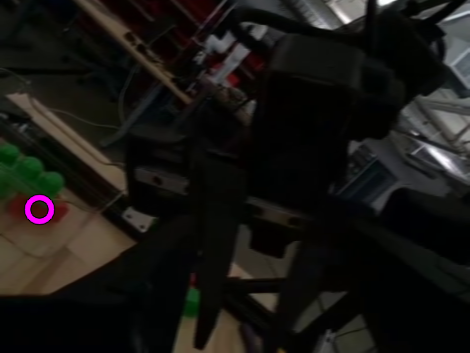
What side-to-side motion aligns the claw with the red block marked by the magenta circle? Left by 282 millimeters.
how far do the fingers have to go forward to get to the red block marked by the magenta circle 295 millimeters.
